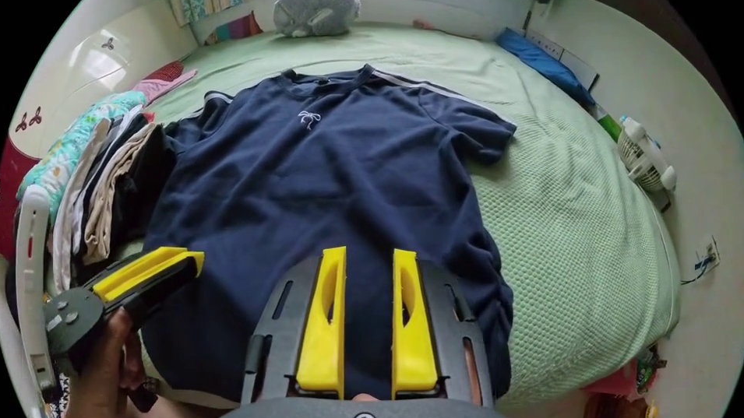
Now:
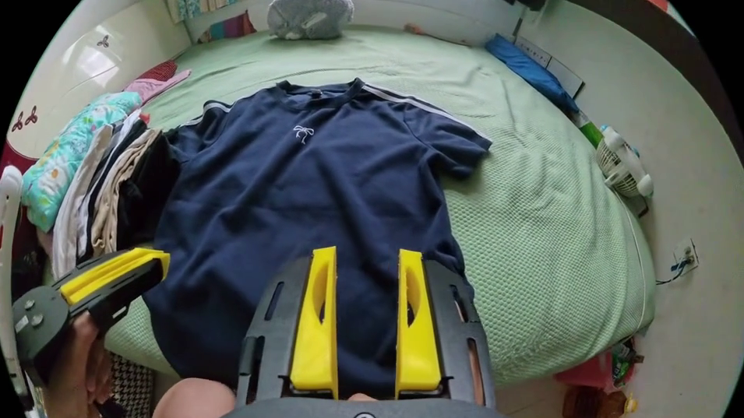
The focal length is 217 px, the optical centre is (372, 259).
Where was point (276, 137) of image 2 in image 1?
[280, 124]
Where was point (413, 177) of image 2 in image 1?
[433, 161]
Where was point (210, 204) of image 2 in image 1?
[206, 195]
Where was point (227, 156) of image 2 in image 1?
[226, 145]
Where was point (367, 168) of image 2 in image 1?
[381, 152]
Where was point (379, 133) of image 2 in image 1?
[392, 117]
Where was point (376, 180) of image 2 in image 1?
[392, 165]
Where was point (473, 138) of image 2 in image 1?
[496, 120]
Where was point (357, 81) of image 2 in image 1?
[366, 67]
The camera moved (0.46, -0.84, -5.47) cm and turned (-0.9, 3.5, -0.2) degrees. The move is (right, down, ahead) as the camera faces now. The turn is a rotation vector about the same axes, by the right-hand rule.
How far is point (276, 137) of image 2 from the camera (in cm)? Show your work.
Match in image 1: (280, 124)
Lens distortion: too large to triangulate
Depth by eye ≈ 38.2 cm
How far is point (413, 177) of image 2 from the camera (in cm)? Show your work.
Match in image 1: (433, 161)
Lens distortion: too large to triangulate
Depth by eye ≈ 35.0 cm
